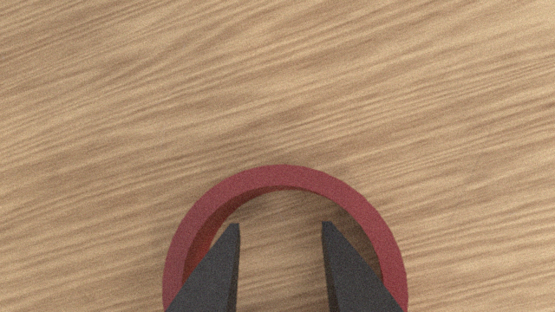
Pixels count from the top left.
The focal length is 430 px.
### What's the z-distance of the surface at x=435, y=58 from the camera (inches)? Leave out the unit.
7.2

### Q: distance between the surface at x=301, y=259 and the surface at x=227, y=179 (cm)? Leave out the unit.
4.7

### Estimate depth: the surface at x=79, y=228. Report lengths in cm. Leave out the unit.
20.4

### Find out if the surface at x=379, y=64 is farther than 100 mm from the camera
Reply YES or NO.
YES

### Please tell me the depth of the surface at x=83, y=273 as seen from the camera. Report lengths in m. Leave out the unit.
0.200

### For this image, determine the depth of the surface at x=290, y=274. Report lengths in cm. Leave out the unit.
18.1

